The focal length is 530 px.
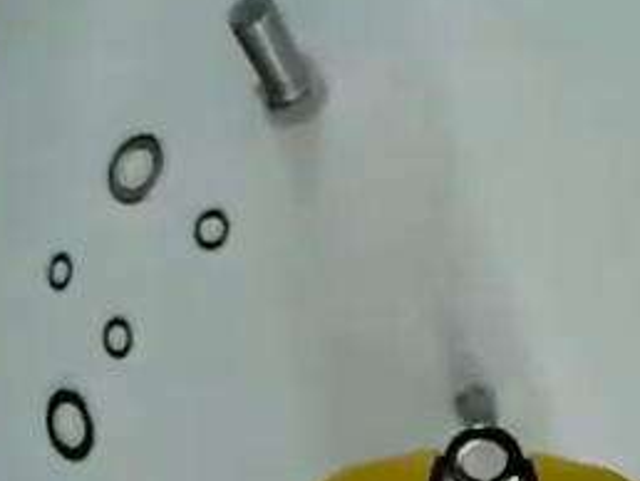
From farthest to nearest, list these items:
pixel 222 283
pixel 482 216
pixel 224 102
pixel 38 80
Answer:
pixel 38 80 > pixel 224 102 > pixel 222 283 > pixel 482 216

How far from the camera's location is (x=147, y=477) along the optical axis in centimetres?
21.5

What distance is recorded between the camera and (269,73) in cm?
21.0

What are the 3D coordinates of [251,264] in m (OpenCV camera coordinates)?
(-0.030, 0.010, 0.226)

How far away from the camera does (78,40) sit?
0.295 meters

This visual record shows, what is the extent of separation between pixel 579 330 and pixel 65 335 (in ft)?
0.784

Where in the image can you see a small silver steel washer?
[487,464]

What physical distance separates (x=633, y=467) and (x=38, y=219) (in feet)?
1.025

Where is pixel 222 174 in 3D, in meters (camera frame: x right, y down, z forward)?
(-0.046, -0.030, 0.241)

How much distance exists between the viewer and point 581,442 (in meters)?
0.175

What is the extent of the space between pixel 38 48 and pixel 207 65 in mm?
149

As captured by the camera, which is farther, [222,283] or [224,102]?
[224,102]

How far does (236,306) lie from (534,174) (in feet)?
0.453

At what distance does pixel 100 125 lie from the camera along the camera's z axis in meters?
0.269

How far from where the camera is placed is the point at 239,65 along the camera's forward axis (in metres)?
0.256

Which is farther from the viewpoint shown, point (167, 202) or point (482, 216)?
point (167, 202)

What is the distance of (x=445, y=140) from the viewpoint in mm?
219

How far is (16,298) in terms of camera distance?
0.258 metres
